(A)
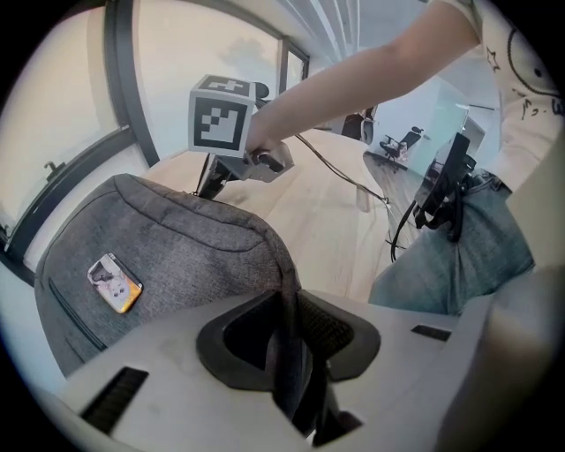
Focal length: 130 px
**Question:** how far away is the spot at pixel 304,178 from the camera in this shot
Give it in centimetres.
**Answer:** About 30.5 cm.

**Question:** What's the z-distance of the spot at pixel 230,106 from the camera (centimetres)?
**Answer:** About 9.6 cm.

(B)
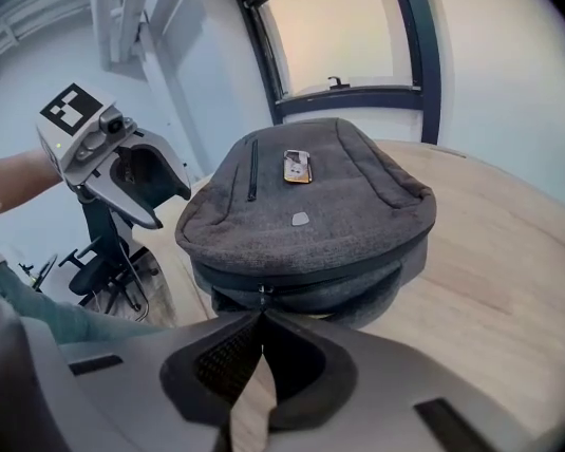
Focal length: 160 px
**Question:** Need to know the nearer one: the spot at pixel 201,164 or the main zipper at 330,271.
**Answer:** The main zipper at 330,271.

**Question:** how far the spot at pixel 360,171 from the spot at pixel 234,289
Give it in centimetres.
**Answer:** About 22.4 cm.

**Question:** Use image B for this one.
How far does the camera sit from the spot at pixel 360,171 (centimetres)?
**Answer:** About 21.9 cm.

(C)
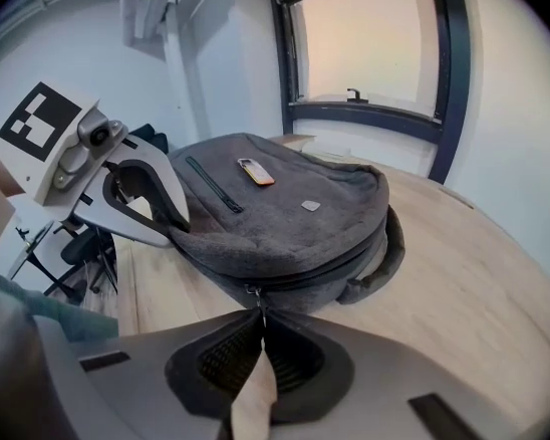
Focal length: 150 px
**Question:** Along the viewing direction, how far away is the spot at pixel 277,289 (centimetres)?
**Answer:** About 11.1 cm.

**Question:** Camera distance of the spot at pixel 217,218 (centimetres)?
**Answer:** About 18.5 cm.

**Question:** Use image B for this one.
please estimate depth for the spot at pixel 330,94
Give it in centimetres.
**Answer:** About 71.8 cm.

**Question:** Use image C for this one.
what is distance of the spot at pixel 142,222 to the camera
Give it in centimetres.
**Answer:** About 10.5 cm.

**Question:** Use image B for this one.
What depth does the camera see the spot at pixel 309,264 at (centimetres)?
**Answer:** About 11.2 cm.

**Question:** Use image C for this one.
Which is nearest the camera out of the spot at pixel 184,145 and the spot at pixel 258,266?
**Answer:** The spot at pixel 258,266.

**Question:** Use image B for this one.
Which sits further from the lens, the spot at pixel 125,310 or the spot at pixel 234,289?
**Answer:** The spot at pixel 125,310.

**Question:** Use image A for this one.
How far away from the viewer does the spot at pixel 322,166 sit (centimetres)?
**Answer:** About 35.7 cm.

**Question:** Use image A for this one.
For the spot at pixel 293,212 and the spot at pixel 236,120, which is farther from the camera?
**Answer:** The spot at pixel 293,212.

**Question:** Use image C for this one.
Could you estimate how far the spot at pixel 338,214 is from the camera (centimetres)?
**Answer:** About 17.3 cm.

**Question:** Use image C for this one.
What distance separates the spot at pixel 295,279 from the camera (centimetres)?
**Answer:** About 10.9 cm.

